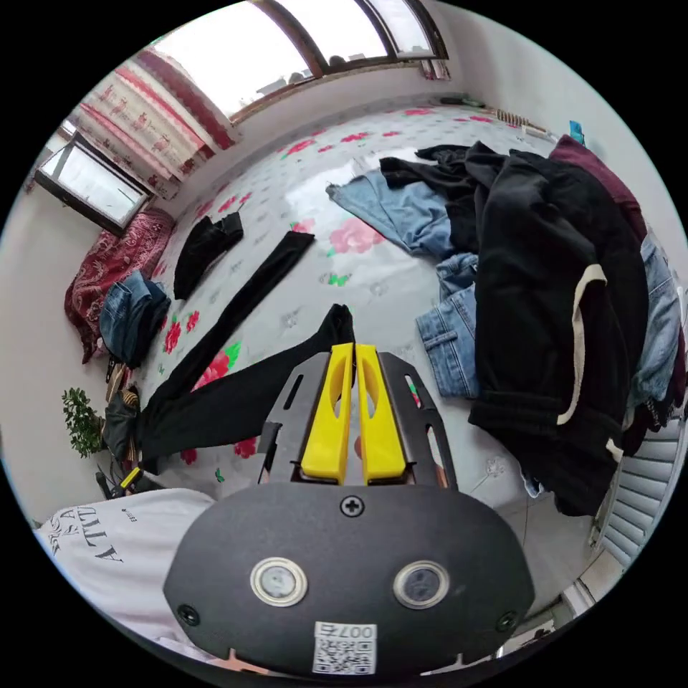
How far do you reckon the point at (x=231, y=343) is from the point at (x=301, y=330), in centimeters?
18.8
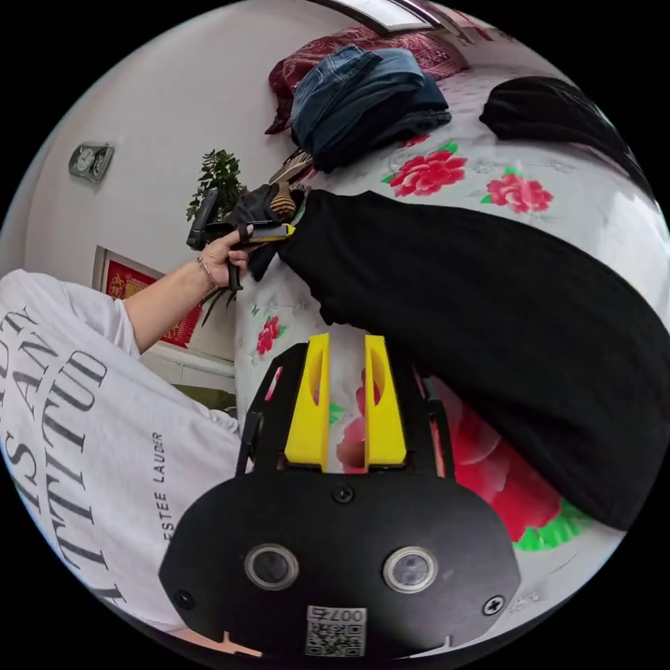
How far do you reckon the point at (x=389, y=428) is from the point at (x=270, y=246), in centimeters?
52.7
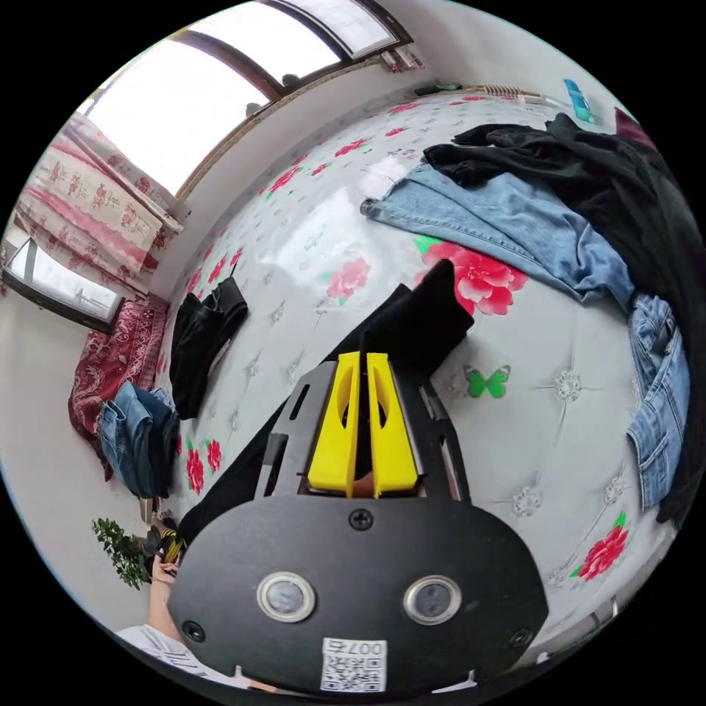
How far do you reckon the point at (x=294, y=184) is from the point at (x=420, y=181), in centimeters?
54.2
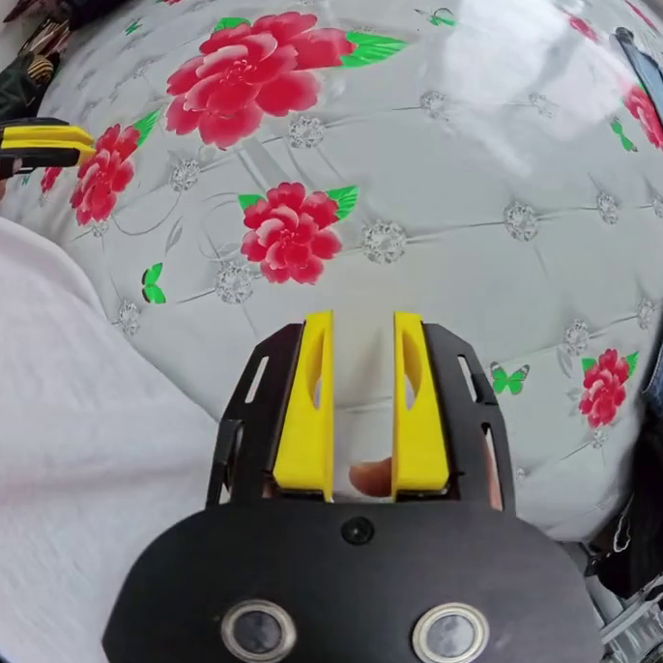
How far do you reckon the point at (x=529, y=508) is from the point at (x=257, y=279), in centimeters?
30.1
